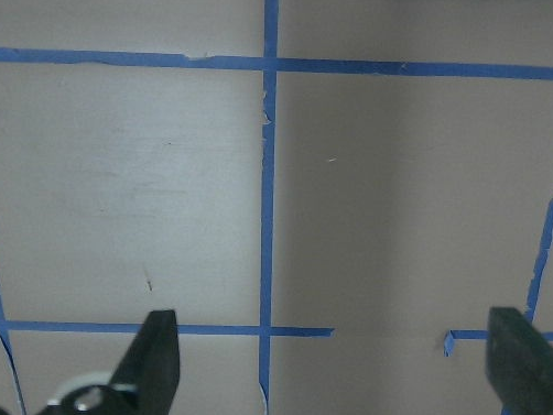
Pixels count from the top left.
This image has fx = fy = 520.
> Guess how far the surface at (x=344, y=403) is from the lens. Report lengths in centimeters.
roughly 50.2 cm
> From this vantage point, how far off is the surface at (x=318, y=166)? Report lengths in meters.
roughly 0.415 m
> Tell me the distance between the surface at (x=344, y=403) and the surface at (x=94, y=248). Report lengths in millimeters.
roughly 276 mm
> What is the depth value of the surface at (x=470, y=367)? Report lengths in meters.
roughly 0.486 m
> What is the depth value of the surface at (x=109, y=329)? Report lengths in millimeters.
roughly 470 mm
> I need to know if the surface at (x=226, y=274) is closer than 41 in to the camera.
yes
